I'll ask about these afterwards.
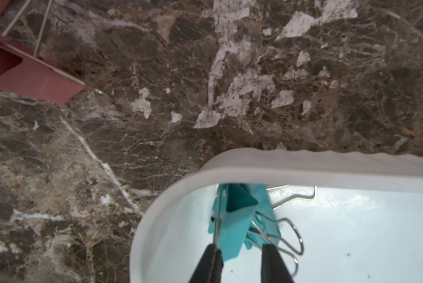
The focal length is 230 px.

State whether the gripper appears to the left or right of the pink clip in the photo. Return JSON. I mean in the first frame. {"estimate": "right"}
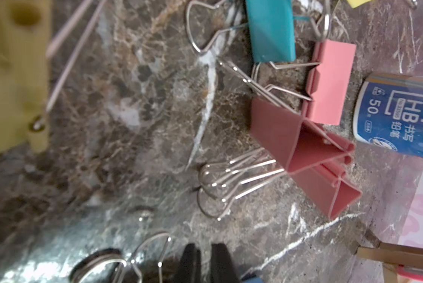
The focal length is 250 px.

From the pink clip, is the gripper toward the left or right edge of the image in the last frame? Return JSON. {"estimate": "left"}
